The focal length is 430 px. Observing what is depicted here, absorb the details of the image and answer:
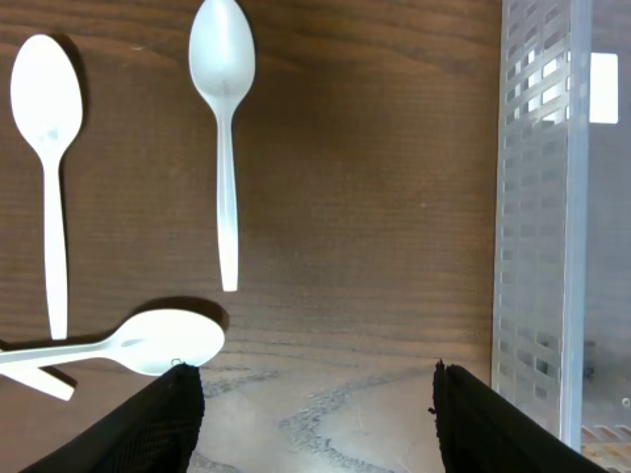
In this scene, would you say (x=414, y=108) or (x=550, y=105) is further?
(x=414, y=108)

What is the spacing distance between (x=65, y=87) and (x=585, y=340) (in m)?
0.350

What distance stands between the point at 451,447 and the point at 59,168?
250mm

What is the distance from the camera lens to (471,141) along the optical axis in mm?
267

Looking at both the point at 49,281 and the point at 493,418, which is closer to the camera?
the point at 493,418

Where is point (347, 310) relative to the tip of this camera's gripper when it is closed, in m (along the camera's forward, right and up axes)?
(0.163, 0.021, -0.011)

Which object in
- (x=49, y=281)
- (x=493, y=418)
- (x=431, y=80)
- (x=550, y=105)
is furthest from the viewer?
(x=431, y=80)

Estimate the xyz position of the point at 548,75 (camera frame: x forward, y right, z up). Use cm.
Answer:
(21.1, 11.6, 8.0)

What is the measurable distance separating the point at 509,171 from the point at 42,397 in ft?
0.990

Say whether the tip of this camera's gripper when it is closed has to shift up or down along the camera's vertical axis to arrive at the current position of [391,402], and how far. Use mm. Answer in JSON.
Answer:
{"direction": "down", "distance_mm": 67}

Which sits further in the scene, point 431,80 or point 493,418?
point 431,80

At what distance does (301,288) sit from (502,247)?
4.89 inches

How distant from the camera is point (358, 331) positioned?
0.258 m

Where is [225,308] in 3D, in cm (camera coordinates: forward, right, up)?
(25.1, -5.3, -4.2)

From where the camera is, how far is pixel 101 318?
24.4cm

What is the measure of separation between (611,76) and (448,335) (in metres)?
0.197

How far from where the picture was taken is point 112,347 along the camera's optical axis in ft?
0.788

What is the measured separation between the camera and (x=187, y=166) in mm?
250

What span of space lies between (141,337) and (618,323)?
0.292 meters

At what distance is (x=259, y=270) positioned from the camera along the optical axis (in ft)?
0.831

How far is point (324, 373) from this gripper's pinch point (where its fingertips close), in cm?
16.8

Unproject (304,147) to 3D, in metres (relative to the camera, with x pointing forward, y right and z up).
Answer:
(0.257, -0.007, 0.053)

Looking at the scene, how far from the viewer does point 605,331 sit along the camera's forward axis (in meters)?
0.271

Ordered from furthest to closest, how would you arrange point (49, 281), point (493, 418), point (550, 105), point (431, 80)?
point (431, 80) > point (49, 281) > point (550, 105) > point (493, 418)

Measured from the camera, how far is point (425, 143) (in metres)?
0.264

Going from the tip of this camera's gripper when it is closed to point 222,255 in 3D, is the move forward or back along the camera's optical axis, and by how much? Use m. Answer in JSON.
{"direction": "forward", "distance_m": 0.156}

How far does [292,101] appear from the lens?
0.257m
